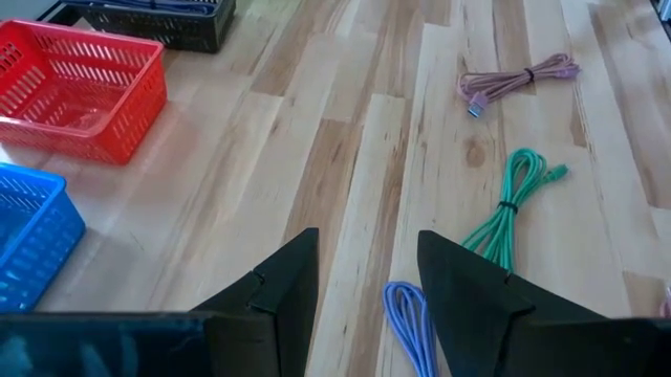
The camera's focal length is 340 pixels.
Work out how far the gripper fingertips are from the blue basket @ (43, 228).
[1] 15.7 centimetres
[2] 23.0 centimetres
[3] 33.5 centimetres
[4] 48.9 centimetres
[2]
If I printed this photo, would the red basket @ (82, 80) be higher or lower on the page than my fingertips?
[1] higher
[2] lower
[1]
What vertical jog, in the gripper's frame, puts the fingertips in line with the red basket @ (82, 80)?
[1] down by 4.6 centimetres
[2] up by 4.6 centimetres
[2]
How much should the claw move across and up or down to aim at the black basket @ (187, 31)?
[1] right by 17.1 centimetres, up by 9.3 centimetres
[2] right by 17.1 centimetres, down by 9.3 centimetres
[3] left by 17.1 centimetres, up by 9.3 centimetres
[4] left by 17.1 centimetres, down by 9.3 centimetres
[3]
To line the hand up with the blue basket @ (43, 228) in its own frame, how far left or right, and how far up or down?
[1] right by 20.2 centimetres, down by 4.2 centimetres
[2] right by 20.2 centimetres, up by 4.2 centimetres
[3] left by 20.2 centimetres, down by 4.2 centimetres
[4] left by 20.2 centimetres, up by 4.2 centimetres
[3]
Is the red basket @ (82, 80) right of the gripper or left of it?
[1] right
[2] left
[2]
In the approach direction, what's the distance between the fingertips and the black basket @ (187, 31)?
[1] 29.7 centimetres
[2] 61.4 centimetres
[1]
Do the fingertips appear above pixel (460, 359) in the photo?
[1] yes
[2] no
[1]
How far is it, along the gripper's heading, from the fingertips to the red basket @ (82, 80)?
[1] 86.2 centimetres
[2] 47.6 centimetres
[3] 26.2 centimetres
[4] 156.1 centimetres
[3]
